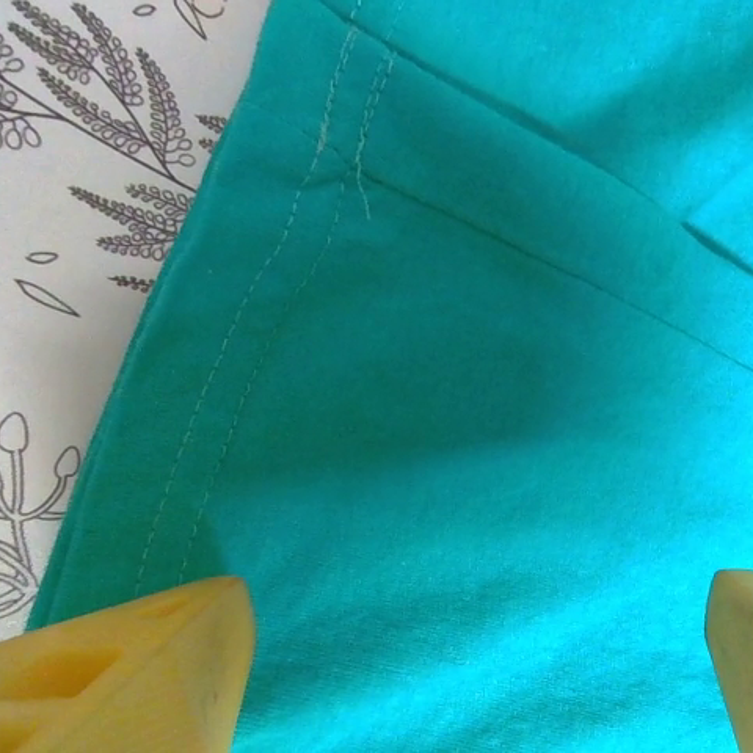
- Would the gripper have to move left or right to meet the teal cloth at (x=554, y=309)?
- Right
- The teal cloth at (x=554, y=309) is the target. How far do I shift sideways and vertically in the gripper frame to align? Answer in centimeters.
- Right 1.5 cm; up 3.1 cm
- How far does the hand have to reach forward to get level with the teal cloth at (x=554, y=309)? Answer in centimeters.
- 4.5 cm
